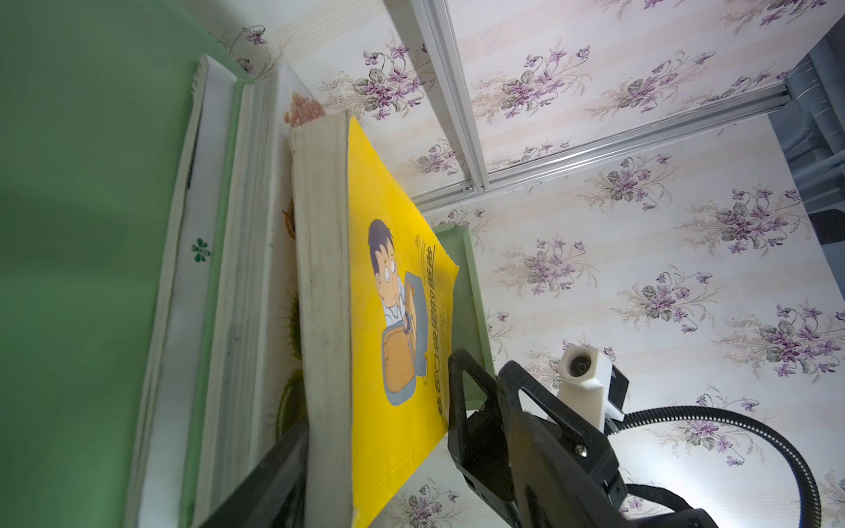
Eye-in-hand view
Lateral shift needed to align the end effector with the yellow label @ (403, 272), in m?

left 0.008

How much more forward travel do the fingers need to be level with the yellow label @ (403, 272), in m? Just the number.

0.089

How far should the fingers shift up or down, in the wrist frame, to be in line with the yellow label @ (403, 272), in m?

up 0.005

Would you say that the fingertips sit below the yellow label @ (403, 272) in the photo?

yes

